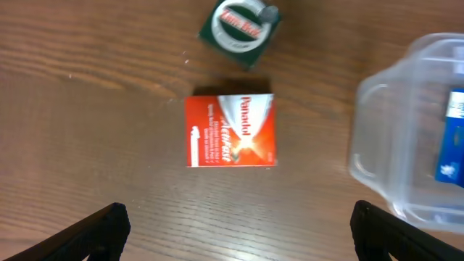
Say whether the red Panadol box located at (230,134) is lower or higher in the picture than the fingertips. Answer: Higher
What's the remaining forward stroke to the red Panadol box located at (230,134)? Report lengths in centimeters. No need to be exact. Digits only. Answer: 13
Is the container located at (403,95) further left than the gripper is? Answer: No
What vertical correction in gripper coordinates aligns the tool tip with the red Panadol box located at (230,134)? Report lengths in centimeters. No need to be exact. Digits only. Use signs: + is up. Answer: -3
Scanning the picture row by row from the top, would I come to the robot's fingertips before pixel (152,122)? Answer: No
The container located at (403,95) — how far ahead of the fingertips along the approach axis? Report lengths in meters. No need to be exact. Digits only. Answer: 0.17
